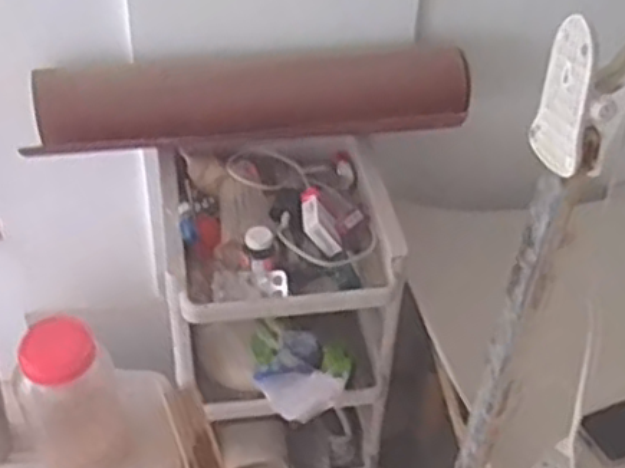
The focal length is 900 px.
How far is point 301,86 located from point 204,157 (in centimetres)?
18.0

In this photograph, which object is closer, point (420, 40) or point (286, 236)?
point (286, 236)

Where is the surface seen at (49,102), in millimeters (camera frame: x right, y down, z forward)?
(-369, -184, 1259)

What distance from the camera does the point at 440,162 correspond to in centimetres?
141.5

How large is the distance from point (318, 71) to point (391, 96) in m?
0.117

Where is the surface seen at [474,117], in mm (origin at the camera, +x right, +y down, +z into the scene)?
(247, -178, 1386)

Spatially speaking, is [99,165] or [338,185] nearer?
[338,185]

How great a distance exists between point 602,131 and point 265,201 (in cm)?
55.5

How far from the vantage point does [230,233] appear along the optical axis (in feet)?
4.103

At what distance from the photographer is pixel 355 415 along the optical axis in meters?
1.507

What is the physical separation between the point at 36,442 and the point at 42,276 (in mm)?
321

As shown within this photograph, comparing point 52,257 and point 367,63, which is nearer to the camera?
point 367,63

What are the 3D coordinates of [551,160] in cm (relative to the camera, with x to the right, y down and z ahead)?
(22.8, -7.1, 87.0)

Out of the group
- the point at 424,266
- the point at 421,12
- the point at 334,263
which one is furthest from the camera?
the point at 424,266

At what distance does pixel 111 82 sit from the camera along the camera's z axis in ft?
4.193

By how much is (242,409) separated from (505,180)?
53.9cm

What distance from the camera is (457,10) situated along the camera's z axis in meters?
1.339

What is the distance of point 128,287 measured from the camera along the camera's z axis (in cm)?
158.8

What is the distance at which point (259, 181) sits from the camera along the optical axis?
133.3 cm

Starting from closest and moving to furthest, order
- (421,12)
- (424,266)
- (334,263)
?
(334,263), (421,12), (424,266)

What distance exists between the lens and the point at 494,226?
142.9cm

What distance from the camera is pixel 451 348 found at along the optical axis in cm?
147.0

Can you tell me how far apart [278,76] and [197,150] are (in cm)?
16.2
